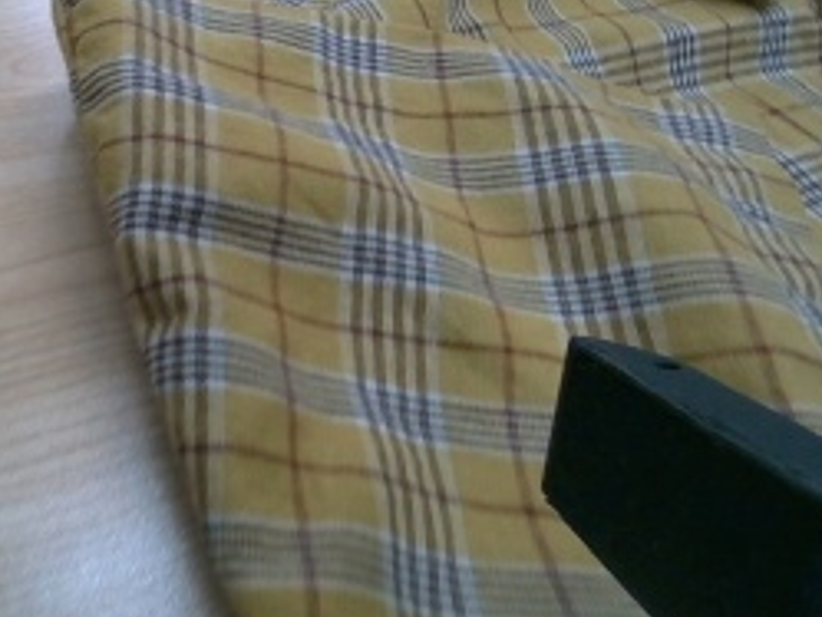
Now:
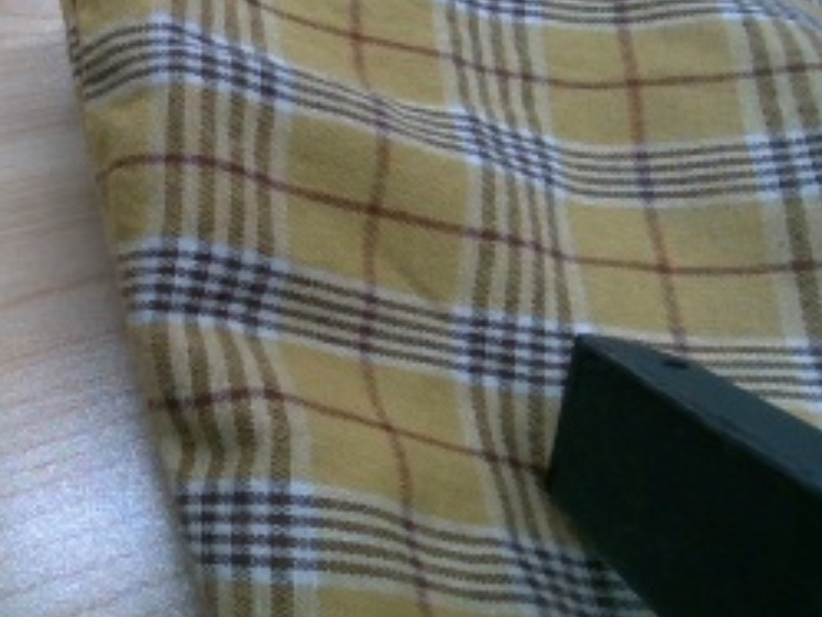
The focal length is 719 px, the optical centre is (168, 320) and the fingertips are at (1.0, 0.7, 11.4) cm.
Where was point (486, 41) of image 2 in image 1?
[350, 84]
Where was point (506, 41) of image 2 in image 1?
[364, 85]
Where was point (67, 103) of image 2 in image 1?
[66, 133]
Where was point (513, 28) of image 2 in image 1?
[368, 77]
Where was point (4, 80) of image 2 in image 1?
[19, 118]
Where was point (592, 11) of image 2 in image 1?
[421, 70]
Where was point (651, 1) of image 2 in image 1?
[459, 64]
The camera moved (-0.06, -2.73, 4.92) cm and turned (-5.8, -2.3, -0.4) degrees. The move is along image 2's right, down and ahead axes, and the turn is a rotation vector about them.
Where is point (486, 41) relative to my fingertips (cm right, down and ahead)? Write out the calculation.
In image 1: (350, 84)
Lens distortion: small
With the camera's turn undone = (350, 84) rotated by (5.8, 2.3, 0.4) degrees = (391, -1)
Disparity in x = 391 - 486 = -95 px
Pixels from centre = 391 - 168 = 223 px
Depth = (focal length * move right - pixels from centre * move ahead) / disparity = (719 * (-0.06) - 223 * 4.92) / (-95) = (-43.14 - 1097.16) / (-95) = -1140.3 / (-95) = 12.0 cm
Right of the camera = (x - centre x) * depth / focal length = (486 - 168) * 12.0 / 719 = 5.3 cm
Down from the camera = (y - centre y) * depth / focal length = (41 - 320) * 12.0 / 719 = -4.7 cm
Offset = (right, down, depth) - fingertips = (5.3, -4.7, 12.0) - (1.0, 0.7, 11.4) = (4.3, -5.4, 0.6) cm
Would the fingertips close on that exact spot? no
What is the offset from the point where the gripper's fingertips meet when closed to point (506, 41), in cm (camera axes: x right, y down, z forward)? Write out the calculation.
In image 1: (364, 85)
Lens distortion: small
With the camera's turn undone = (364, 85) rotated by (5.8, 2.3, 0.4) degrees = (406, -1)
Disparity in x = 406 - 506 = -100 px
Pixels from centre = 406 - 168 = 238 px
Depth = (focal length * move right - pixels from centre * move ahead) / disparity = (719 * (-0.06) - 238 * 4.92) / (-100) = (-43.14 - 1170.96) / (-100) = -1214.1 / (-100) = 12.1 cm
Right of the camera = (x - centre x) * depth / focal length = (506 - 168) * 12.1 / 719 = 5.7 cm
Down from the camera = (y - centre y) * depth / focal length = (41 - 320) * 12.1 / 719 = -4.7 cm
Offset = (right, down, depth) - fingertips = (5.7, -4.7, 12.1) - (1.0, 0.7, 11.4) = (4.7, -5.4, 0.7) cm
Would the fingertips close on that exact spot? no
